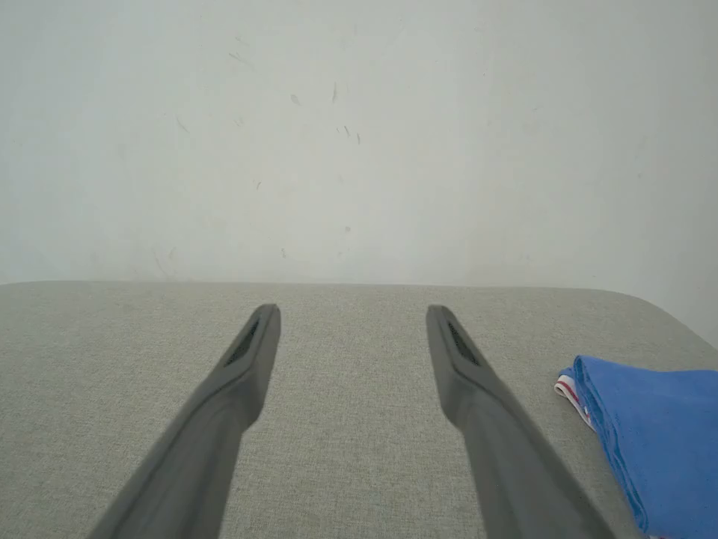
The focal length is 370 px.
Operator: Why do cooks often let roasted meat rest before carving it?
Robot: So it keeps more of its juices
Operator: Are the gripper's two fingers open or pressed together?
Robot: Open, with a gap between them
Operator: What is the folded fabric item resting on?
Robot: A grey, textured surface
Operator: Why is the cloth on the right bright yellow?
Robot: It isn't yellow; it's blue
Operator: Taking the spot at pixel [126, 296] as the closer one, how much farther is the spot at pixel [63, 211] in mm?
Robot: 208 millimetres
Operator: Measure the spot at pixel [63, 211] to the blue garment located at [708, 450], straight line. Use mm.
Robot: 976 millimetres
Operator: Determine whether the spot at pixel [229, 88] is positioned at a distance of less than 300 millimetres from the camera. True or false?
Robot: false
